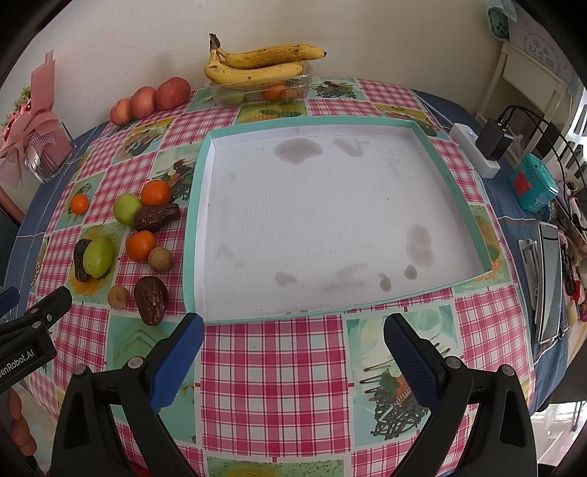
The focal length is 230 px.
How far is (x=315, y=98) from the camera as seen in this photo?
33.5 cm

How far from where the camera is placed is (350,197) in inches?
8.80

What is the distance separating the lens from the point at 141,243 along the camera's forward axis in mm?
182

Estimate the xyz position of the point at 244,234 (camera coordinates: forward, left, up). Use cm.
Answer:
(20.9, 4.6, 1.7)

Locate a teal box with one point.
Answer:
(534, 186)

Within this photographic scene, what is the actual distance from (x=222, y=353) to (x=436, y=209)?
10.35 inches

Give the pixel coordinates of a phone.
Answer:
(549,286)

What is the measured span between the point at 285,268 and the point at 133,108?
48.4 cm

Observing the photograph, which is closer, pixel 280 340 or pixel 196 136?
pixel 280 340

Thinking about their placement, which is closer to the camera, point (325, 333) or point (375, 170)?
point (325, 333)

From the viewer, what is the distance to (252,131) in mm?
251

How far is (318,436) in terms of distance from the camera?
5.18 inches

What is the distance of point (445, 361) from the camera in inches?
2.37

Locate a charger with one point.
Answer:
[492, 142]

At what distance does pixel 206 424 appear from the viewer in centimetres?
13.5

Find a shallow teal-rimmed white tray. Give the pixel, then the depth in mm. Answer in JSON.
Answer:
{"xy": [194, 227], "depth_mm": 195}

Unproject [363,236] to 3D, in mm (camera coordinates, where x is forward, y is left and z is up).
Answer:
(205, -67, 15)

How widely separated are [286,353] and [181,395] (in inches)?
3.98

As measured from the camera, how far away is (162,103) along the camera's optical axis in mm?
329

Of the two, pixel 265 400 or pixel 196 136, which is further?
pixel 196 136

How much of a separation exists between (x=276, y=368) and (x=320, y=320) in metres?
0.053
